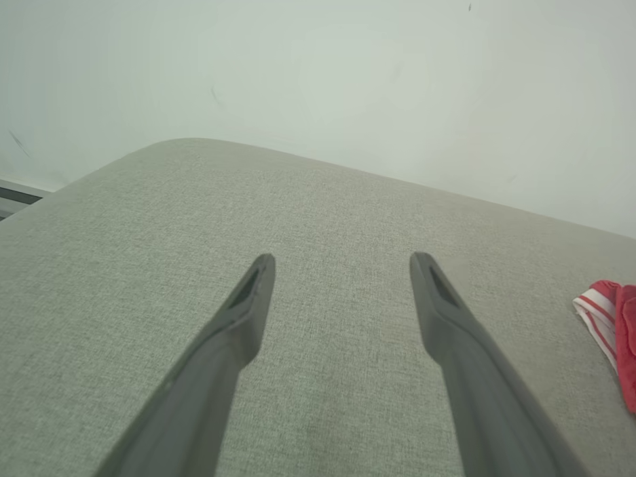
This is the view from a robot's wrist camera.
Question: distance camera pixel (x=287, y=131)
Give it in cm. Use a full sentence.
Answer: Looking through the camera, pixel (x=287, y=131) is about 63.0 centimeters away.

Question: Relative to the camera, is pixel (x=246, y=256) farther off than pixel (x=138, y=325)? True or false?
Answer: true

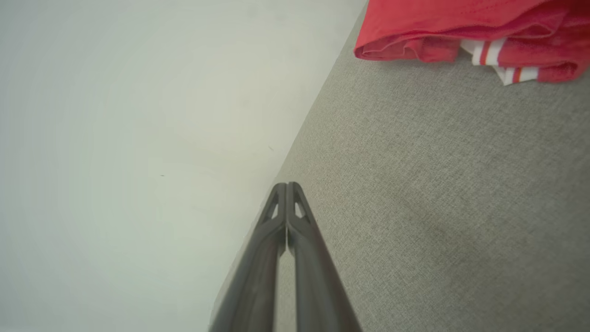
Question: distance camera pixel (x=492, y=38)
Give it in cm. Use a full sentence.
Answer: Looking through the camera, pixel (x=492, y=38) is about 11.6 centimeters away.

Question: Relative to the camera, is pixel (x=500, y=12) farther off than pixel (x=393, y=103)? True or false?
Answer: false

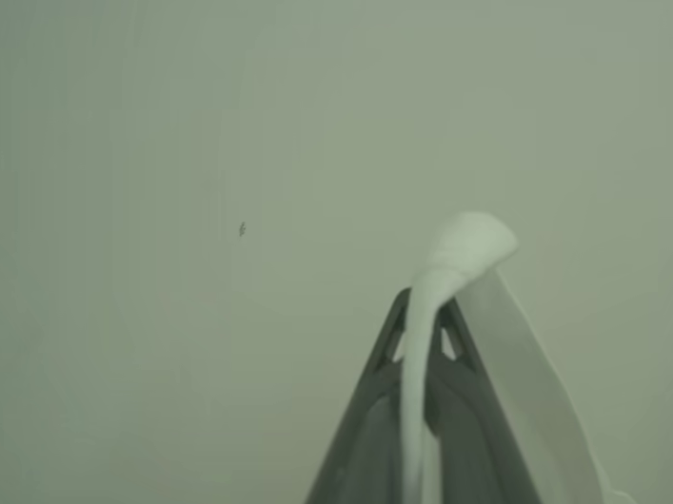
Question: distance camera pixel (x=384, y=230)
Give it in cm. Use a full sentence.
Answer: Looking through the camera, pixel (x=384, y=230) is about 36.2 centimeters away.

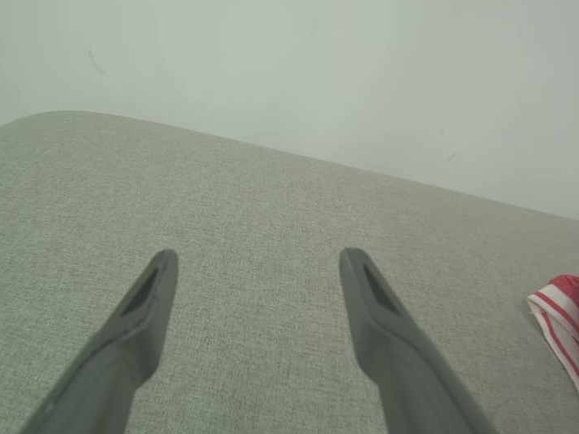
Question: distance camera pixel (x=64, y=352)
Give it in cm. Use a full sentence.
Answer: Looking through the camera, pixel (x=64, y=352) is about 18.2 centimeters away.

